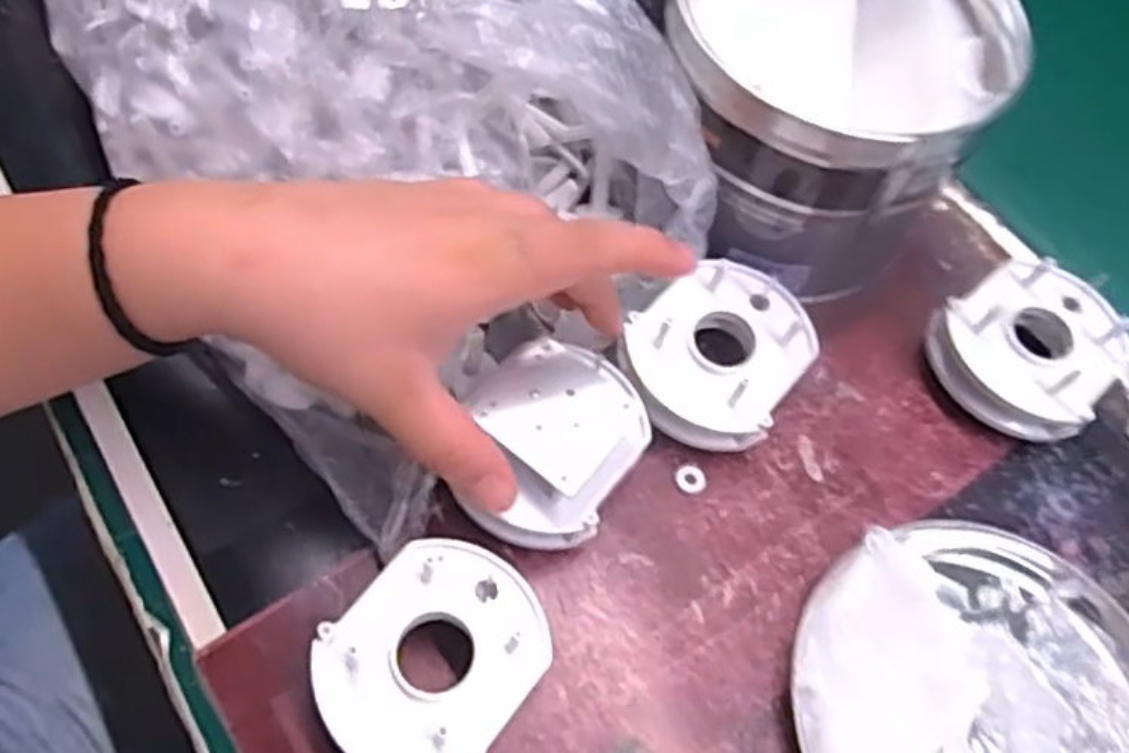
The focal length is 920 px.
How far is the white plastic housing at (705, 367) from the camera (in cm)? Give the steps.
Endpoints: (652, 424), (805, 309)
Actual size ≈ 7.3 cm
Apparent size = √((805 - 652)² + (424 - 309)²) = 191 px
Distance from the camera = focal length × actual size / apparent size = 920 × 7.3 / 191 = 35.2 cm
